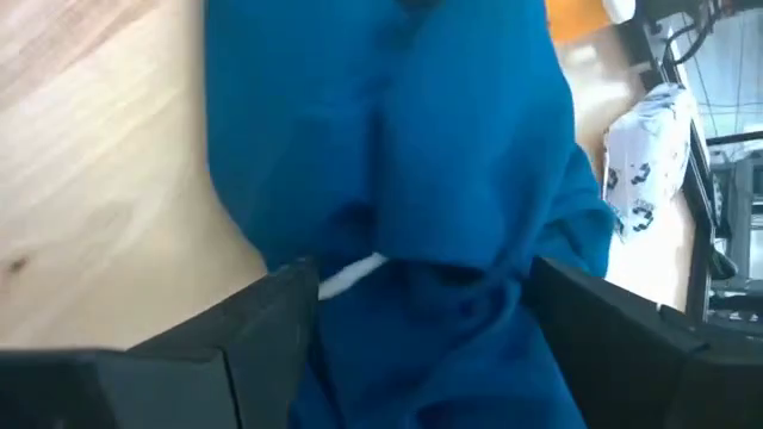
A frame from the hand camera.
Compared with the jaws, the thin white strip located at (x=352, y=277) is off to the left.
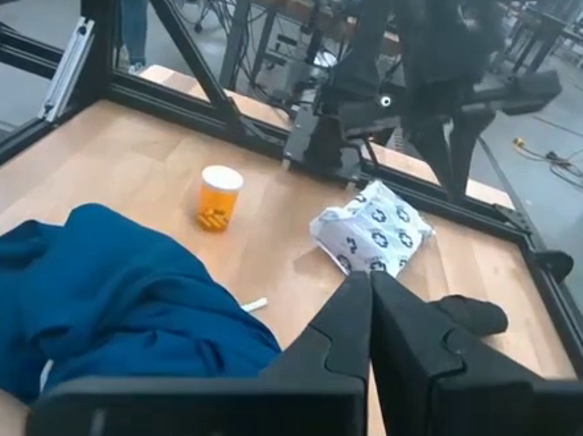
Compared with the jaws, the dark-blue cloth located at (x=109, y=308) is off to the left.
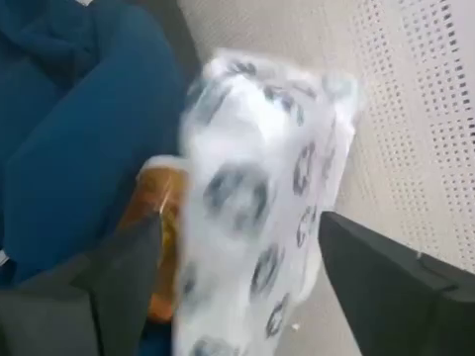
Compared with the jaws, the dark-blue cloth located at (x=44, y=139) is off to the left.
